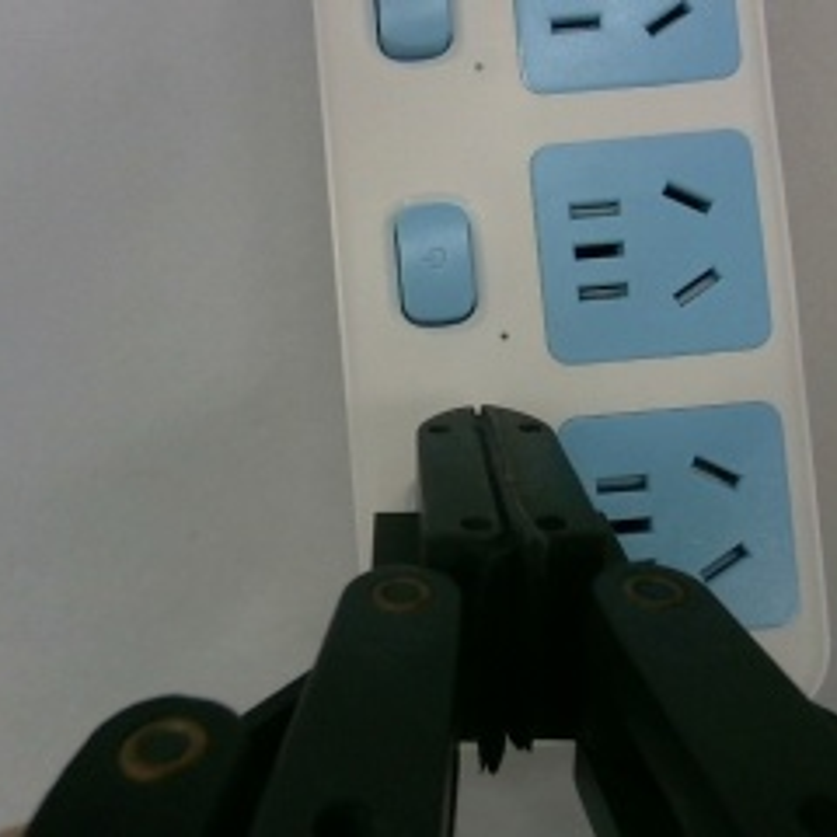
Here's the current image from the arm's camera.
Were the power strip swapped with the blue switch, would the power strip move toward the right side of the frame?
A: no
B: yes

A

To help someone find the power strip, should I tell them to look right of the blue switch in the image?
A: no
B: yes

B

